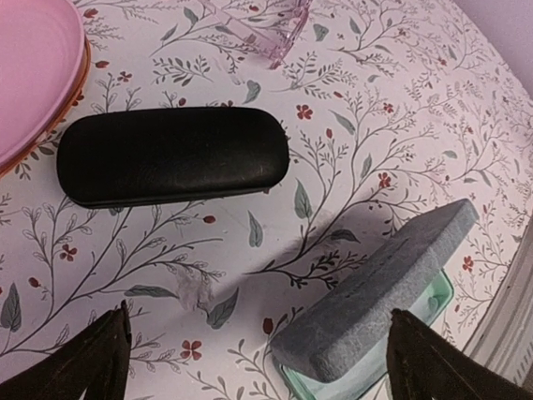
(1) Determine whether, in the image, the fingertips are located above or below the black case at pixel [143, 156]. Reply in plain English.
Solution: In the image, the fingertips are below the black case at pixel [143, 156].
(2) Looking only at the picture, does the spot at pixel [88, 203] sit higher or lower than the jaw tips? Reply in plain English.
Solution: The spot at pixel [88, 203] is higher in the picture.
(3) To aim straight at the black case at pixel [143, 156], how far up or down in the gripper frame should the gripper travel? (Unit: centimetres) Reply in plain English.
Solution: 1.3cm up in the tool frame.
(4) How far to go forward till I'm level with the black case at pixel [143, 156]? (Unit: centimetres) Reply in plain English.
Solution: 11.2cm ahead.
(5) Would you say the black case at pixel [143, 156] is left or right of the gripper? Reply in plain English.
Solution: That's left.
